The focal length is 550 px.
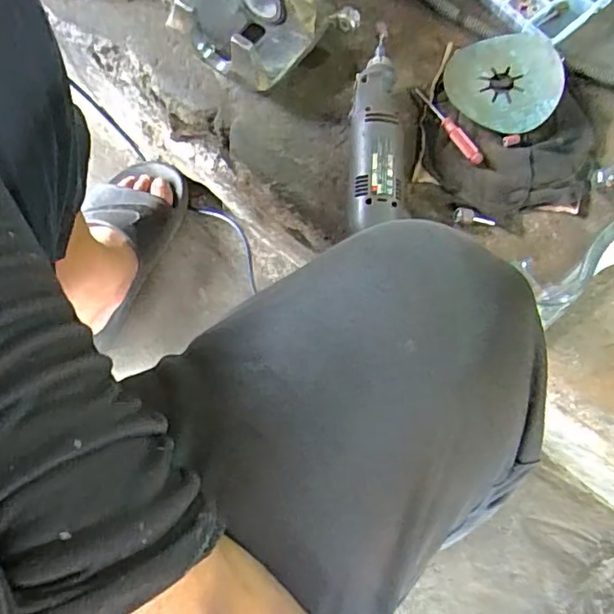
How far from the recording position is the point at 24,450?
166 millimetres

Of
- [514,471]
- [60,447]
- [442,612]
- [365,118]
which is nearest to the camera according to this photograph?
[60,447]

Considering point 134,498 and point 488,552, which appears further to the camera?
point 488,552

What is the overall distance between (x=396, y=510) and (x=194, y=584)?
0.09m

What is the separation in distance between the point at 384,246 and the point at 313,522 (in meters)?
0.13

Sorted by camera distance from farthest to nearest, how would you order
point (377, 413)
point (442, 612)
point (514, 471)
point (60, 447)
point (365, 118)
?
point (442, 612)
point (365, 118)
point (514, 471)
point (377, 413)
point (60, 447)

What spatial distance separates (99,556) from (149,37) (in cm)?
55.6

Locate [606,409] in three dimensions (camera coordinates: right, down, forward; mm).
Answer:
(253, 86, 468)

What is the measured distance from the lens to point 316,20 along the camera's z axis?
20.66 inches

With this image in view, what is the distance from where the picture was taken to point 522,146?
516 millimetres

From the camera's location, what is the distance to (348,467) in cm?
22.5

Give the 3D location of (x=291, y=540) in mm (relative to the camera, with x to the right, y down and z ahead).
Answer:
(-6, 93, 221)

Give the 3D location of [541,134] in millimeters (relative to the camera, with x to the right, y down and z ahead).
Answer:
(220, -161, 518)

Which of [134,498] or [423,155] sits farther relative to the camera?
[423,155]

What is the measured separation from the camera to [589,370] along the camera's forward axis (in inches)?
18.76

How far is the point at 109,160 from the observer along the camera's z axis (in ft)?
2.54

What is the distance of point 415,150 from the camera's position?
532 mm

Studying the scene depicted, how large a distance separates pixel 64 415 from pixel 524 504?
61.9 centimetres

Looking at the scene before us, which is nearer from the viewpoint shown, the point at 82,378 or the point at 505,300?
the point at 82,378

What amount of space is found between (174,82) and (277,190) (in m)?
0.16

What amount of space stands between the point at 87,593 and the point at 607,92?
600 mm

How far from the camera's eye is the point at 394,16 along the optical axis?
55.9cm

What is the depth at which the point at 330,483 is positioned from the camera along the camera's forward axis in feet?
0.73
